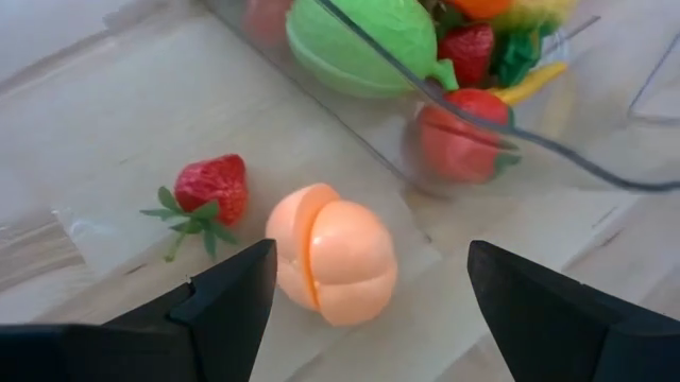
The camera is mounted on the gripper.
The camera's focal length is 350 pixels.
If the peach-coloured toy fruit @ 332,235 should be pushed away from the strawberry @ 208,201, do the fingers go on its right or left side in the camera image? left
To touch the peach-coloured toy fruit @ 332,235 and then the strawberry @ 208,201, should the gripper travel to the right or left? left
